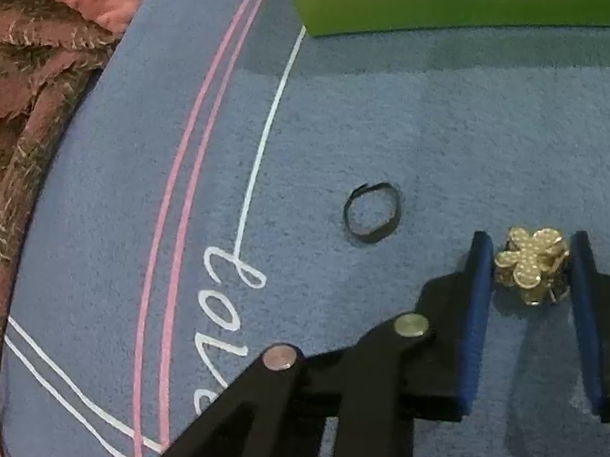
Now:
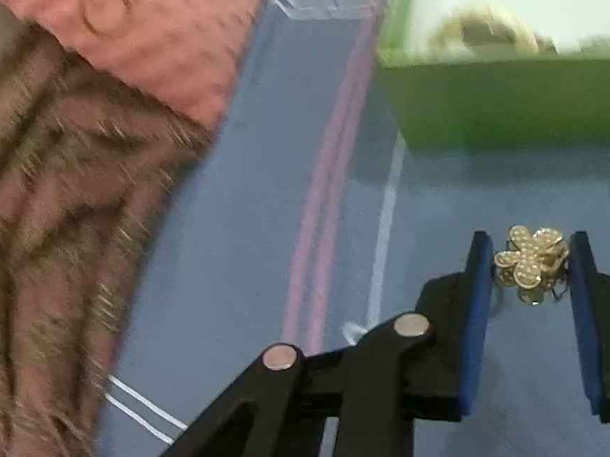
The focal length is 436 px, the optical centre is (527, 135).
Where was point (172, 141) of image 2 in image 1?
[76, 49]
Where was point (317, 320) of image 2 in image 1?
[180, 241]
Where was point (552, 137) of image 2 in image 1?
[486, 12]
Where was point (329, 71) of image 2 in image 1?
out of view
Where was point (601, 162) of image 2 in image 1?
[550, 47]
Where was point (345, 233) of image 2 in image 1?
[227, 134]
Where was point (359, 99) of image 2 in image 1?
out of view
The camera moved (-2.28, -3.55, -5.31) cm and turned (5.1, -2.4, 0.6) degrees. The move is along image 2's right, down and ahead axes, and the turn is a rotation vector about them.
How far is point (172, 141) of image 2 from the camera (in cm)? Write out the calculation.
Match in image 1: (76, 49)
Lens distortion: too large to triangulate
Depth by eye ≈ 20.0 cm
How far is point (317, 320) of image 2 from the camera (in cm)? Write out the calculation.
Match in image 1: (180, 241)
Lens distortion: too large to triangulate
Depth by eye ≈ 17.5 cm
